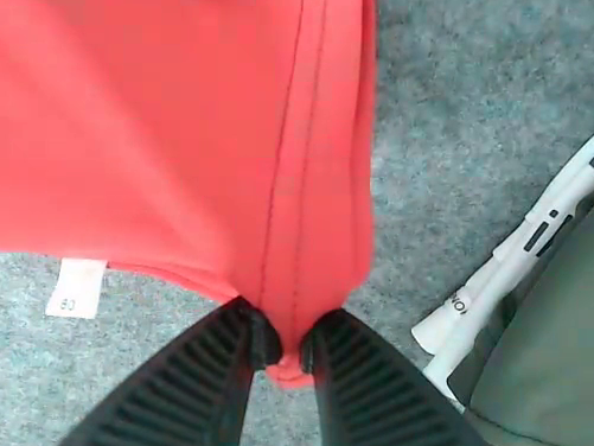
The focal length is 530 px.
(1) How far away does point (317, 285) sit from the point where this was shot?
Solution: approximately 0.132 m
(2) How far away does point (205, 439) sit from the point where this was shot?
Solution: approximately 0.086 m
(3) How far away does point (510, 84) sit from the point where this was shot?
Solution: approximately 0.179 m
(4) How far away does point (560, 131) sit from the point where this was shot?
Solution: approximately 0.184 m
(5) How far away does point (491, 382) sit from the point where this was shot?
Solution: approximately 0.176 m
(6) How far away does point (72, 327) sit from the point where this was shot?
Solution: approximately 0.232 m
